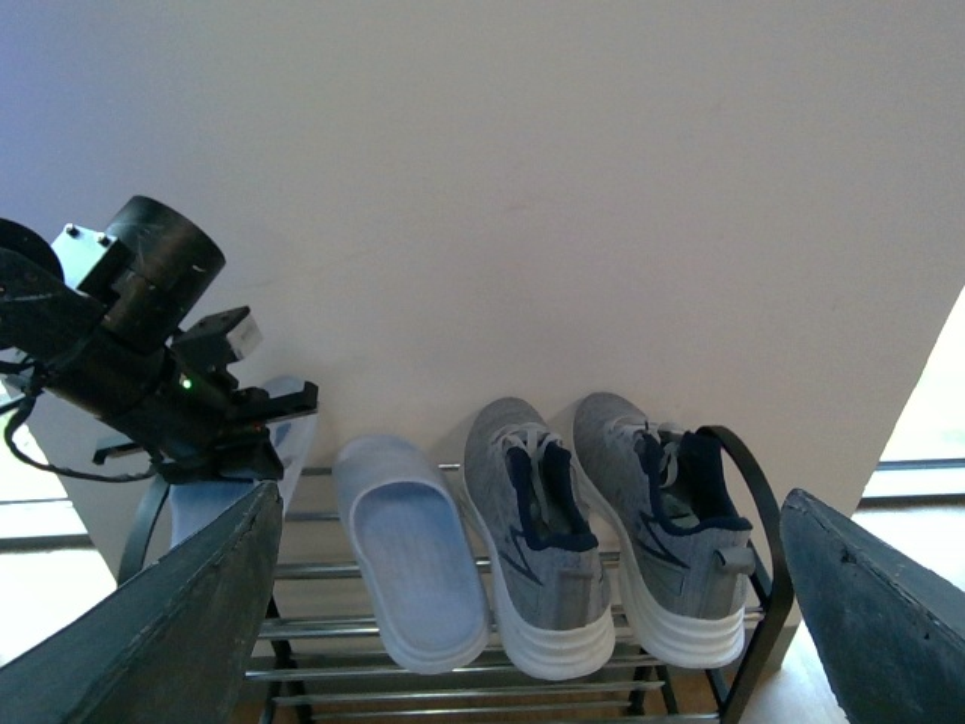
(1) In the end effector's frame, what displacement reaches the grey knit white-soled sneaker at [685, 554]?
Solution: Right by 123 mm, down by 229 mm, forward by 201 mm
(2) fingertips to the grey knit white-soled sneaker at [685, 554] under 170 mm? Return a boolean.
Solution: False
